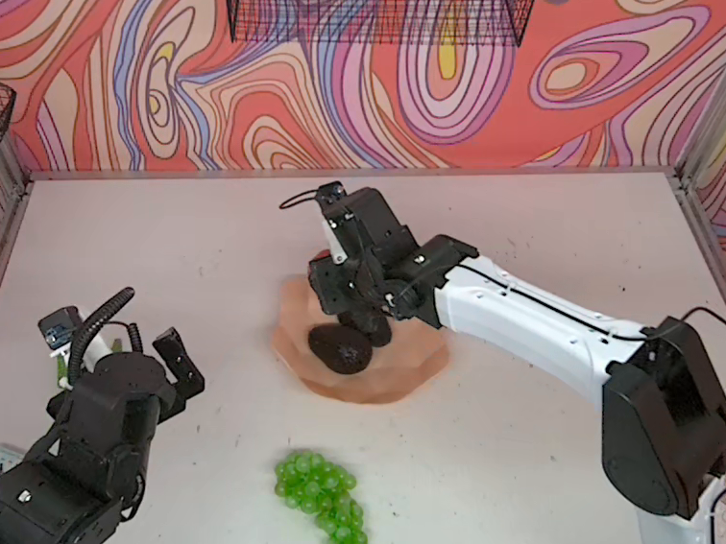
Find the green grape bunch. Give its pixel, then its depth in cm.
(309, 483), 83.5 cm
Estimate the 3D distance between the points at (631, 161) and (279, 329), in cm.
74.4
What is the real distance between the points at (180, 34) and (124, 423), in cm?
69.6
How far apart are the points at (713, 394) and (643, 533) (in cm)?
15.4
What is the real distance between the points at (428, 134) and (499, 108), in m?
0.13
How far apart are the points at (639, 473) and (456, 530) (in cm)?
38.1
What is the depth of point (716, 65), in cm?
112.5
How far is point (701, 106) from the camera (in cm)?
119.0
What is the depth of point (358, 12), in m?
1.05
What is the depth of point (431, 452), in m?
0.91
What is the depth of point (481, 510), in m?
0.87
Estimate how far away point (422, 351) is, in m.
0.98
